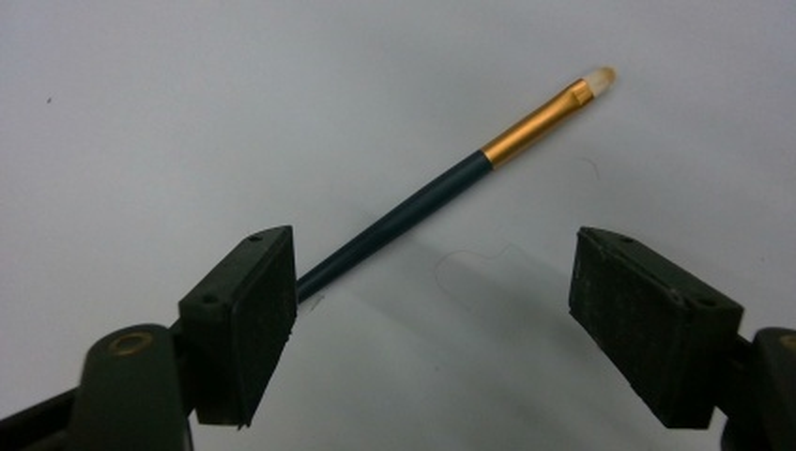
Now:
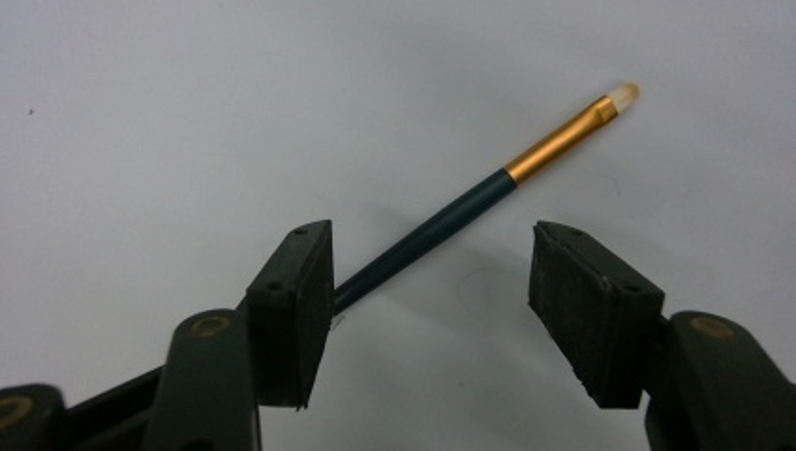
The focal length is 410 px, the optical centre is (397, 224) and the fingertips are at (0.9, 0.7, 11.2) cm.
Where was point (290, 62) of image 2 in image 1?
[277, 56]
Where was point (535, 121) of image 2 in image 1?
[513, 106]
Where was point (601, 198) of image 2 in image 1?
[579, 181]
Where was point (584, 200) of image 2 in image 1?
[562, 183]
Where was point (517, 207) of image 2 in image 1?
[493, 189]
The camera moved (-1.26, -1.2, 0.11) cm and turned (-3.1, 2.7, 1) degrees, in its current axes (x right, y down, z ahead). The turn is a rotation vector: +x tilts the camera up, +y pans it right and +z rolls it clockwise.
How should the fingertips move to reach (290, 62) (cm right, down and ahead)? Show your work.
Same point in image 1: (277, 56)
Lens distortion: small
Without the rotation = (277, 56) rotated by (3.1, -2.7, -1) degrees = (249, 29)
Shift in x = 249 − 290 = -41 px
Pixels from centre = 249 − 397 = -148 px
Depth = (focal length × move right − pixels from centre × move ahead) ÷ shift = (410 × (-1.26) − (-148) × 0.11) ÷ (-41) = (-516.6 − (-16.28)) ÷ (-41) = -500.32 ÷ (-41) = 12.2 cm
Right of the camera = (x − centre x) × depth ÷ focal length = (290 − 397) × 12.2 ÷ 410 = -3.2 cm
Down from the camera = (y − centre y) × depth ÷ focal length = (62 − 224) × 12.2 ÷ 410 = -4.8 cm
From the fingertips = (right, down, depth) − fingertips = (-3.2, -4.8, 12.2) − (0.9, 0.7, 11.2) = (-4.1, -5.5, 1.0) cm
If I closed now, would that point be between the fingertips? no
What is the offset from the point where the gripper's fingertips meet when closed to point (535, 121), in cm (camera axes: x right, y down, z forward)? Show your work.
Same point in image 1: (513, 106)
Lens distortion: small
Without the rotation = (513, 106) rotated by (3.1, -2.7, -1) degrees = (492, 81)
Shift in x = 492 − 535 = -43 px
Pixels from centre = 492 − 397 = 95 px
Depth = (focal length × move right − pixels from centre × move ahead) ÷ shift = (410 × (-1.26) − 95 × 0.11) ÷ (-43) = (-516.6 − 10.45) ÷ (-43) = -527.05 ÷ (-43) = 12.3 cm
Right of the camera = (x − centre x) × depth ÷ focal length = (535 − 397) × 12.3 ÷ 410 = 4.1 cm
Down from the camera = (y − centre y) × depth ÷ focal length = (121 − 224) × 12.3 ÷ 410 = -3.1 cm
From the fingertips = (right, down, depth) − fingertips = (4.1, -3.1, 12.3) − (0.9, 0.7, 11.2) = (3.2, -3.8, 1.1) cm
If I closed now, would that point be between the fingertips? no
